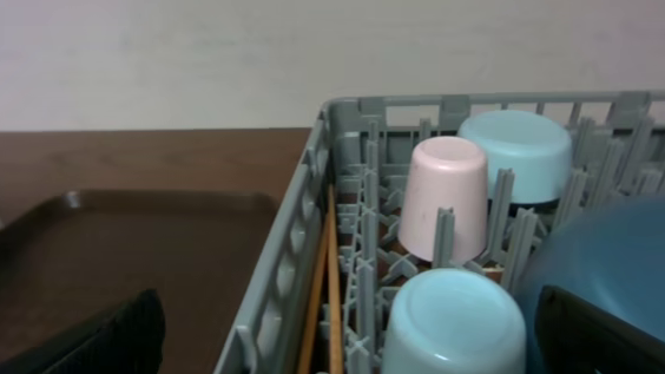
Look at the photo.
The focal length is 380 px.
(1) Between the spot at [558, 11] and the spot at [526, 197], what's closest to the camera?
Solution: spot at [526, 197]
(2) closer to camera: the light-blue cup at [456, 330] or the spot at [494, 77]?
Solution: light-blue cup at [456, 330]
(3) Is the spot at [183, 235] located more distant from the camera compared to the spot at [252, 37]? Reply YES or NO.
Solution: NO
